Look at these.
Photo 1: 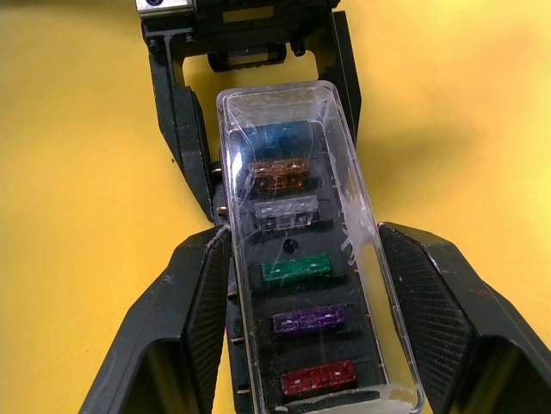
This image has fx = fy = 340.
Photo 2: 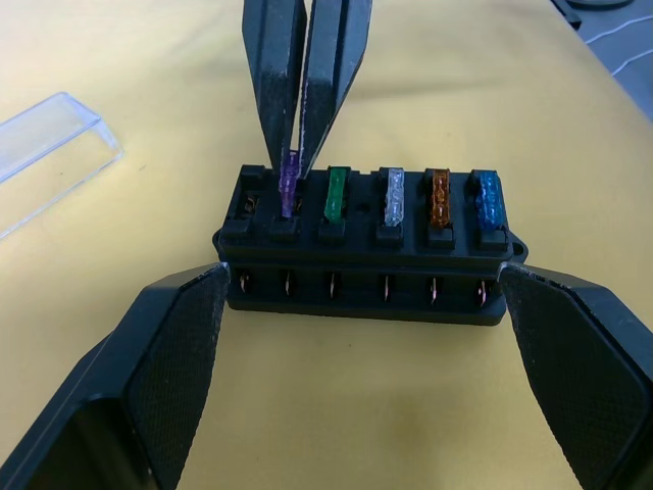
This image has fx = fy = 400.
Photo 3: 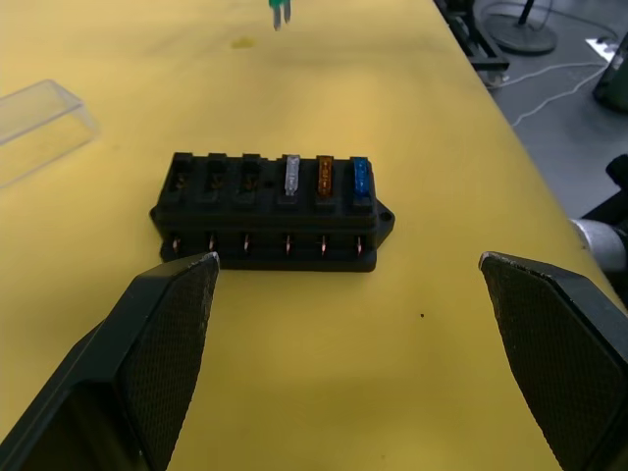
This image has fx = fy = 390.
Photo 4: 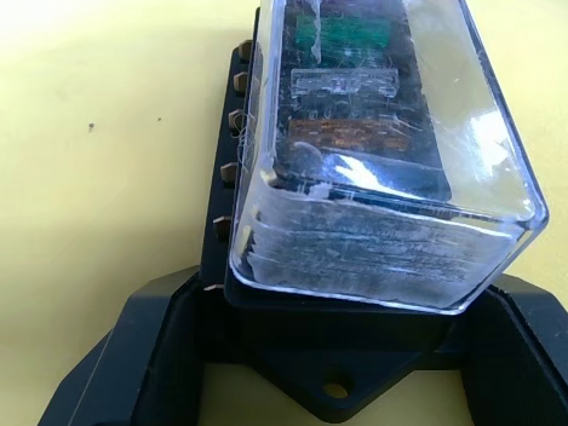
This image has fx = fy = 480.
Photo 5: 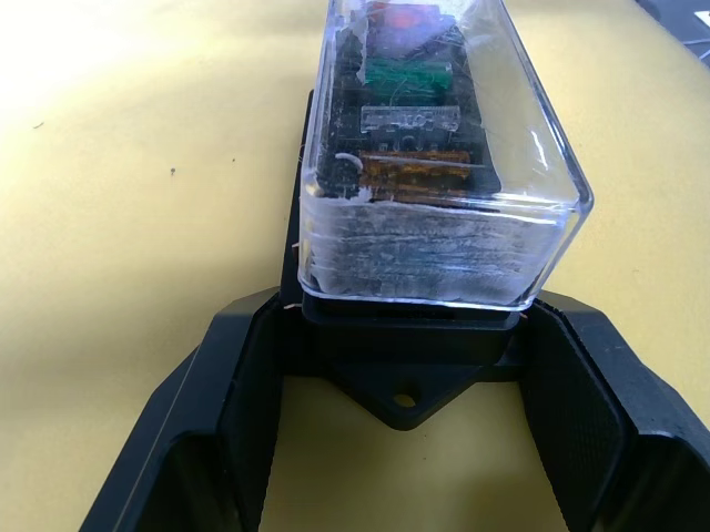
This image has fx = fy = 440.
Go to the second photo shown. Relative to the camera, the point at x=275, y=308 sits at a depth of 13.8 cm.
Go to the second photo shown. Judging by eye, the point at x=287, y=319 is 13.9 cm from the camera.
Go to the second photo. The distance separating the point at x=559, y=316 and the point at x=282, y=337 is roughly 8.6 cm.
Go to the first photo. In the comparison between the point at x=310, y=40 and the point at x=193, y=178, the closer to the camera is the point at x=193, y=178.
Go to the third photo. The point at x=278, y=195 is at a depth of 15.4 cm.
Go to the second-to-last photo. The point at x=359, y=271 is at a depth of 7.0 cm.
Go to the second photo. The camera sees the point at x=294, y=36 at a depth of 10.8 cm.
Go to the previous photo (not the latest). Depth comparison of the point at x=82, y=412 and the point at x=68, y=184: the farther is the point at x=68, y=184.
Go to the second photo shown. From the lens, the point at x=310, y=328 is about 13.7 cm away.
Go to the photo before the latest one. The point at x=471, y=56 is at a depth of 9.3 cm.
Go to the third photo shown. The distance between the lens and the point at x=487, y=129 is 23.9 cm.
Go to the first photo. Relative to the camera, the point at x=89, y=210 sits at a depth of 13.5 cm.
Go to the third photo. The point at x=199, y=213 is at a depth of 14.9 cm.
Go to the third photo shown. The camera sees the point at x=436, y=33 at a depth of 31.9 cm.
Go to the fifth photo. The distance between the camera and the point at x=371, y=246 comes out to 6.7 cm.
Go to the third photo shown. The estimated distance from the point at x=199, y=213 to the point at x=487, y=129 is 18.6 cm.
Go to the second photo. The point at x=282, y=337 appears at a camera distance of 13.5 cm.
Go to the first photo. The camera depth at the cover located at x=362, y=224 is 10.0 cm.
